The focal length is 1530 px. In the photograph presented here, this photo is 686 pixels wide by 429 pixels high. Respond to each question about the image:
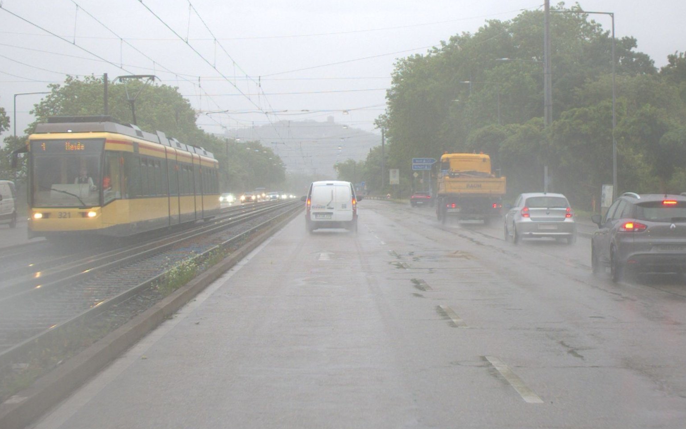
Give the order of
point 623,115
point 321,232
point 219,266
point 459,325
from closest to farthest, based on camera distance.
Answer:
point 459,325, point 219,266, point 321,232, point 623,115

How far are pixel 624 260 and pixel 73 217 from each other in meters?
19.8

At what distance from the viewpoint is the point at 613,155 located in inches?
2628

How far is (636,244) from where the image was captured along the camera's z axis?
23883 millimetres

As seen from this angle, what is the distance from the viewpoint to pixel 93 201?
4033 centimetres

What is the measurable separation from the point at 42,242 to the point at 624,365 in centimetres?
3088

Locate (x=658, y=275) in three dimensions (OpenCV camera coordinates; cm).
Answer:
(443, 84, 2144)

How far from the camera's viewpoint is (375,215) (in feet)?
165

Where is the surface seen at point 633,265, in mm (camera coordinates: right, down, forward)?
(4633, 804, 24443)

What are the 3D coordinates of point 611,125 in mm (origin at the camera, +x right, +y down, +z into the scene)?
(11490, -3784, 65521)

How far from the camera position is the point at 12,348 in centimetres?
1611

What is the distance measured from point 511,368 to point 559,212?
28922mm

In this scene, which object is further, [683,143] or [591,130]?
[591,130]

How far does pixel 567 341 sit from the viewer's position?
597 inches

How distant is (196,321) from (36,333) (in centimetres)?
177

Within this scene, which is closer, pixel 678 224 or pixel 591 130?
pixel 678 224

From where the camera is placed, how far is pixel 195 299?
64.4ft

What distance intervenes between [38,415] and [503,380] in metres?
3.99

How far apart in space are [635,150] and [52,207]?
33389mm

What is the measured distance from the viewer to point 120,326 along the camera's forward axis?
1631 cm

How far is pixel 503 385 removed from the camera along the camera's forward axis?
11873 mm

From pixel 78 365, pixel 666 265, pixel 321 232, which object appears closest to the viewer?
pixel 78 365

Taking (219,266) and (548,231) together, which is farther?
(548,231)
